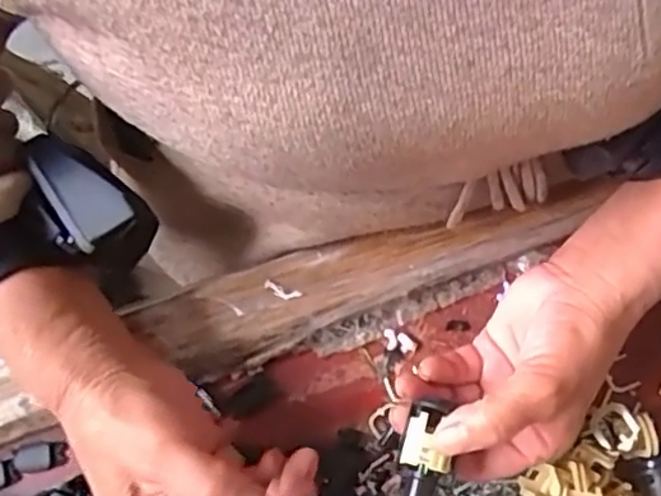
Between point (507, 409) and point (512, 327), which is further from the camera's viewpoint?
point (512, 327)

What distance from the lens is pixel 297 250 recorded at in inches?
15.32

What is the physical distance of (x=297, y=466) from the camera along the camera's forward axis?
310mm

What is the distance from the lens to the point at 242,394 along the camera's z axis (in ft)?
1.25

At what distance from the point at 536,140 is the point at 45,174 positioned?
226 mm

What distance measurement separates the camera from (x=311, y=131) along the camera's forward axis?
10.16 inches

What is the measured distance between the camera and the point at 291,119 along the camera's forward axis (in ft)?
0.84

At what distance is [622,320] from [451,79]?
0.13 m

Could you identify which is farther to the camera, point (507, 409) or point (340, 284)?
point (340, 284)

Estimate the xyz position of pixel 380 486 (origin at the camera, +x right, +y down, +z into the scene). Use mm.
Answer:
(25, 118, 353)

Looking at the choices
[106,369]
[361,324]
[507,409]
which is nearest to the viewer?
[507,409]

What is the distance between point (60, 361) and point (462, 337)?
19.1 centimetres

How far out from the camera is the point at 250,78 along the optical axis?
0.25 m

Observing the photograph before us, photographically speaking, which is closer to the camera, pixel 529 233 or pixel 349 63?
pixel 349 63

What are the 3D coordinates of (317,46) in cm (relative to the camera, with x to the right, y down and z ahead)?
(-0.3, -6.5, 24.0)

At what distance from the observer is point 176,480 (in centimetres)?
27.5

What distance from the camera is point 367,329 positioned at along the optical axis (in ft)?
1.26

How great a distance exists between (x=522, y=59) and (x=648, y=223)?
109 millimetres

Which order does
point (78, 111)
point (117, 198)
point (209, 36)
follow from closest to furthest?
point (209, 36) → point (117, 198) → point (78, 111)

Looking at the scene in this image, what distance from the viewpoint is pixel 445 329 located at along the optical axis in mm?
384

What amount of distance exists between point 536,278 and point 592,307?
0.04 meters

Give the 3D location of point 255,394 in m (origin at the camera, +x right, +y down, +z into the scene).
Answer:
(-0.037, 0.076, 0.380)

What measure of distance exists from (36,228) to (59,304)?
3.9cm
